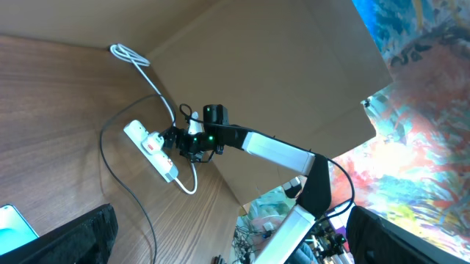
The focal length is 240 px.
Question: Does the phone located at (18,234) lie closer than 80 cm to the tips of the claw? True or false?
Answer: True.

